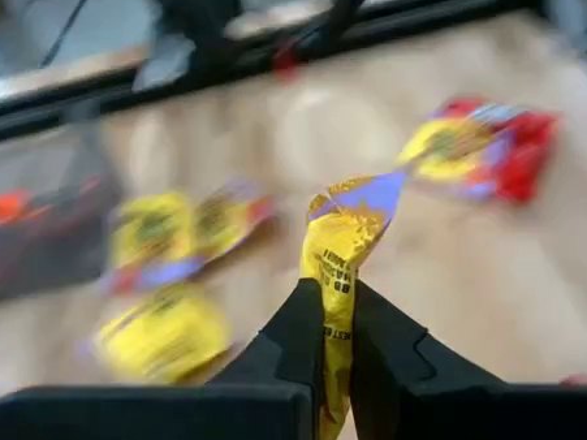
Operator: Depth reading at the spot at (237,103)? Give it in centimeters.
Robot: 46.4
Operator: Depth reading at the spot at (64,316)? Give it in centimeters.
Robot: 31.3
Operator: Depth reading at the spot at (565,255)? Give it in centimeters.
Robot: 27.0
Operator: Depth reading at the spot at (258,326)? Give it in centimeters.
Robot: 27.8
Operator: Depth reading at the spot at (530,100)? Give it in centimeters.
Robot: 37.5
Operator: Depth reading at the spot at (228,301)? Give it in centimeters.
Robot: 29.5
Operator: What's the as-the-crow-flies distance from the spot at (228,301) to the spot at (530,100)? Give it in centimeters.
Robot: 31.4
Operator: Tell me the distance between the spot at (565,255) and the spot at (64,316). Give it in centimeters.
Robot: 35.3
